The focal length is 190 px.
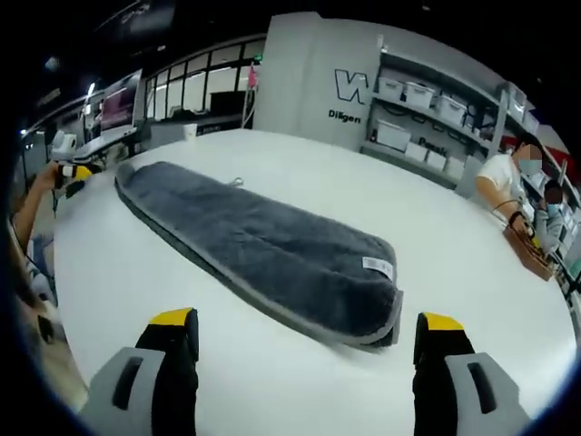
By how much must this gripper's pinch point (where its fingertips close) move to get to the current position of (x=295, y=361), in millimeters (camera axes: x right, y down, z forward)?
(-16, 68, 15)

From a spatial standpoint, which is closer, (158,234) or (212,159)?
(158,234)

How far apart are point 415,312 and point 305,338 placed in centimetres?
14.8

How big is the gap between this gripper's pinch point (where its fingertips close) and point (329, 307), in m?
0.062

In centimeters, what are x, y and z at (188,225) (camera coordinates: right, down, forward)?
(-16.5, -0.1, 25.0)

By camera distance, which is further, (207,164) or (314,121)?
(314,121)

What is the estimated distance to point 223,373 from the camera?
0.120 m

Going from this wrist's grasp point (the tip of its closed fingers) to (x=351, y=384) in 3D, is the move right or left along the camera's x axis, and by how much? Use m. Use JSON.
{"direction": "right", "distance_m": 0.035}

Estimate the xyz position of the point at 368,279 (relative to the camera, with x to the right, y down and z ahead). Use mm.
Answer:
(86, 67, 226)

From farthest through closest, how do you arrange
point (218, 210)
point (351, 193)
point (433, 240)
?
point (351, 193) → point (433, 240) → point (218, 210)

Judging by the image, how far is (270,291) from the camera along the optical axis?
0.188 m

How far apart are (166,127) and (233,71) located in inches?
85.08

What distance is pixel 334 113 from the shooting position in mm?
2298

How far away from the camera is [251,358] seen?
0.139 metres

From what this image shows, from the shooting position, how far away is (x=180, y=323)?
0.247 ft

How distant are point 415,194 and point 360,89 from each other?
7.431 feet

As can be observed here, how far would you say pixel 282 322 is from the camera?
0.177m

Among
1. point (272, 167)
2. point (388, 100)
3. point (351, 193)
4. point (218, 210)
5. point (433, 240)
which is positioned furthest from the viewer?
point (388, 100)

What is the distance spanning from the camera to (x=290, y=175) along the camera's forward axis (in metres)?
0.502

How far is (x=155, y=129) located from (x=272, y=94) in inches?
72.72

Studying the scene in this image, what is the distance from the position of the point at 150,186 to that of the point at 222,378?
435 mm

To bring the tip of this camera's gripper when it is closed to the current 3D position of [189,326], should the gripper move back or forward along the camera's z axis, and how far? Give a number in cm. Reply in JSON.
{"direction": "back", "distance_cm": 5.1}

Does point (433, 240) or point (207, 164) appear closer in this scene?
point (433, 240)

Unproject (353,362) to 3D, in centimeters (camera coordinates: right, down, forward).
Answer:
(5.1, 13.1, 14.5)

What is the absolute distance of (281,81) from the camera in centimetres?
217.3

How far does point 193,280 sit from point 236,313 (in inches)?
2.74

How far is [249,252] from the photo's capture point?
228mm
